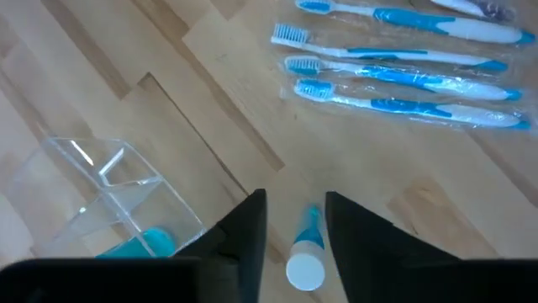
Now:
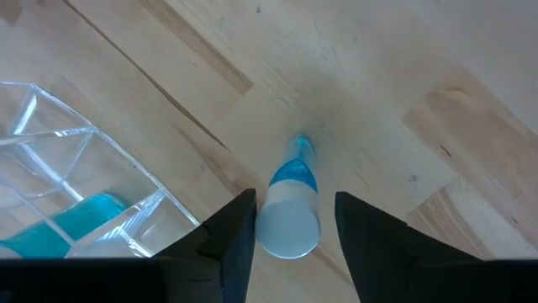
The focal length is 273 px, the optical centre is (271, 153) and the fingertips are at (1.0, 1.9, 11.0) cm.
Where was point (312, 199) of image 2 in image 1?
[321, 254]
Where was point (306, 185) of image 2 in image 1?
[318, 245]
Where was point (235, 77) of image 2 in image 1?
[273, 158]
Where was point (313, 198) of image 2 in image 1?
[322, 253]
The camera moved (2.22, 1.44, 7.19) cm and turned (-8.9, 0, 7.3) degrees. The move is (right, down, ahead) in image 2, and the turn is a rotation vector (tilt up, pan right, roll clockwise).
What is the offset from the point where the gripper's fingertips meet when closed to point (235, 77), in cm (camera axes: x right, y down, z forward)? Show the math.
Match in image 1: (273, 158)
Lens distortion: small
Without the rotation = (273, 158) rotated by (8.9, 0, -7.3) degrees = (271, 115)
Shift in y = 115 - 77 = 38 px
Pixels from centre = 115 - 153 = -38 px
Depth = (focal length * move down - pixels from centre * move ahead) / shift = (273 * 1.44 - (-38) * 7.19) / 38 = (393.12 - (-273.22)) / 38 = 666.34 / 38 = 17.5 cm
Right of the camera = (x - centre x) * depth / focal length = (235 - 271) * 17.5 / 273 = -2.3 cm
Down from the camera = (y - centre y) * depth / focal length = (77 - 153) * 17.5 / 273 = -4.9 cm
From the fingertips = (right, down, depth) - fingertips = (-2.3, -4.9, 17.5) - (1.0, 1.9, 11.0) = (-3.3, -6.8, 6.5) cm
Is that point where the fingertips would close? no
